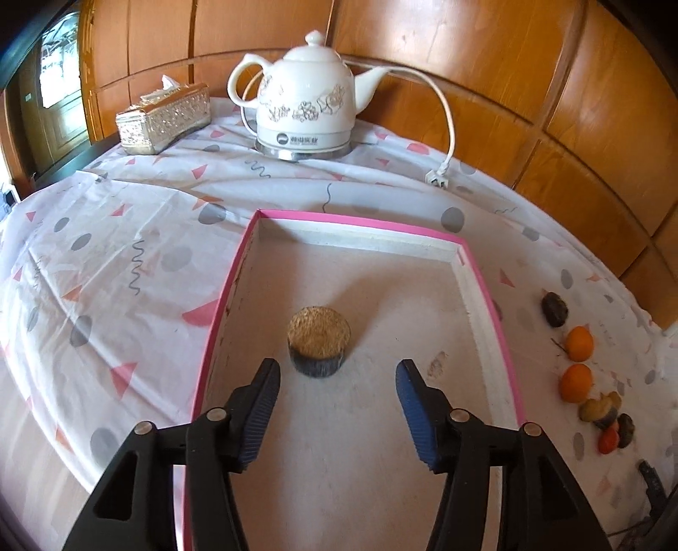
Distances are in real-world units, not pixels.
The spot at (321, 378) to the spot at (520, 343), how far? I'd say 18.3 cm.
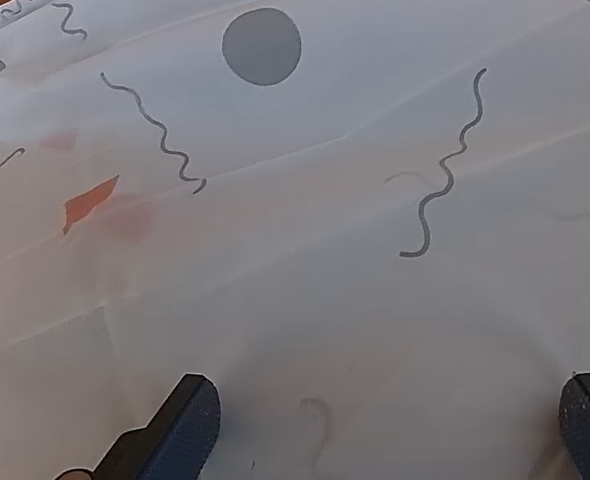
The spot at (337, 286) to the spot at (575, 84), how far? I'd say 11.3 cm.
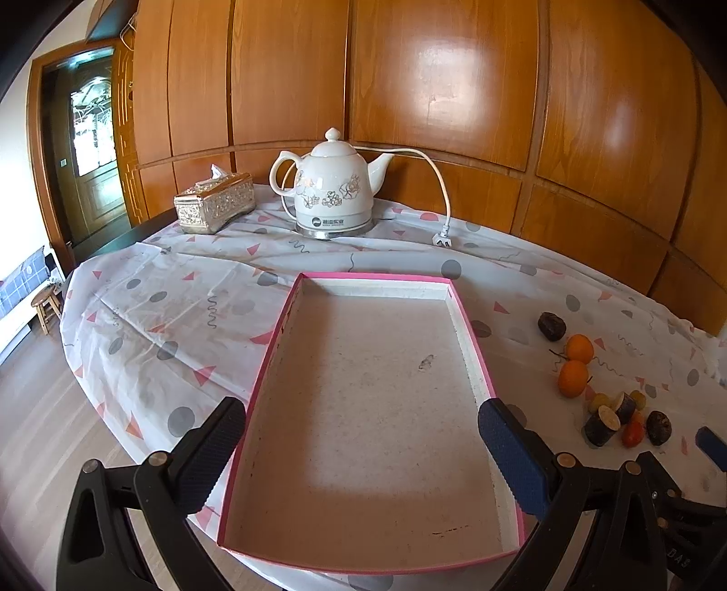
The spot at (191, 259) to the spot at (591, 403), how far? I'd say 61.5 cm.
